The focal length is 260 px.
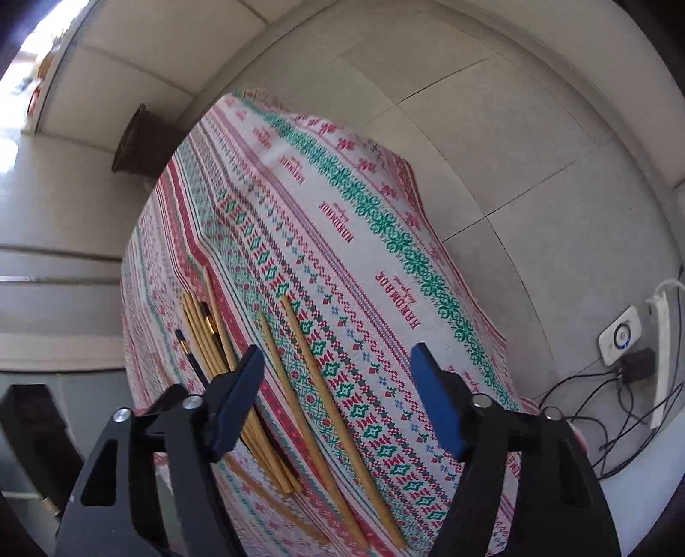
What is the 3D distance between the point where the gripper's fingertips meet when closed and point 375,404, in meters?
0.058

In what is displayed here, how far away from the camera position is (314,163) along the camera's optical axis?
0.200 metres

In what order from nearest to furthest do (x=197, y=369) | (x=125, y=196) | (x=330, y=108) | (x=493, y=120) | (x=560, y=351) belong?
1. (x=197, y=369)
2. (x=560, y=351)
3. (x=493, y=120)
4. (x=330, y=108)
5. (x=125, y=196)

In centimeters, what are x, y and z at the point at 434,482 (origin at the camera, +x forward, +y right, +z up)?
(13.2, 6.5, -13.4)

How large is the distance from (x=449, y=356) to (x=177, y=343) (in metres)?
0.311

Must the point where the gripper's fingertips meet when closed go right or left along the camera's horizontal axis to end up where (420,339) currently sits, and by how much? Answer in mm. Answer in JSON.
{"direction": "right", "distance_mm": 47}

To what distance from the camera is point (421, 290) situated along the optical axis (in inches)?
6.02

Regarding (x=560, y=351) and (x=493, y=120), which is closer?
(x=560, y=351)

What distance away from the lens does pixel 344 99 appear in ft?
1.653

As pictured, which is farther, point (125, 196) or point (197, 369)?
point (125, 196)

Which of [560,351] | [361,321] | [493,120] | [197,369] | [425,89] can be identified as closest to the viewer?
[361,321]

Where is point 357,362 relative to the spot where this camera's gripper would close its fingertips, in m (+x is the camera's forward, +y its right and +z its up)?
(0.039, 0.011, -0.016)

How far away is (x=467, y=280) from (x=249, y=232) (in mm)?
318

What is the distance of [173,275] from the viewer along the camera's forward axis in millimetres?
285

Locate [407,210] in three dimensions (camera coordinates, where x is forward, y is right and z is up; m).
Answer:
(0.182, 0.050, 0.053)

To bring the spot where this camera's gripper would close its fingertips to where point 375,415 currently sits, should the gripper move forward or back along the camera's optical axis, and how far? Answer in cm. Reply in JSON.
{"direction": "forward", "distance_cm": 3.0}

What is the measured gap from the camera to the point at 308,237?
0.641ft

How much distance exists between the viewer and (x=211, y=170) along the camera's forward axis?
26.4cm

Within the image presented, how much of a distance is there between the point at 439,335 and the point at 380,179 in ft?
0.389

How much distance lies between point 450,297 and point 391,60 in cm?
61.7

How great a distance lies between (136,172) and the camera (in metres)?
0.672

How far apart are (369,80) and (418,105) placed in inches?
6.17

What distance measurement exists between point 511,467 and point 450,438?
11.1 cm

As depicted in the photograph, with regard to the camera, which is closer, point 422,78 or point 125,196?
point 422,78

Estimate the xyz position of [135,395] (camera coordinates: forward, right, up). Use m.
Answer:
(0.392, -0.423, -0.234)

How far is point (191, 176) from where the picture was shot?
290 millimetres

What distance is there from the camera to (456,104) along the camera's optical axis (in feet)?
1.252
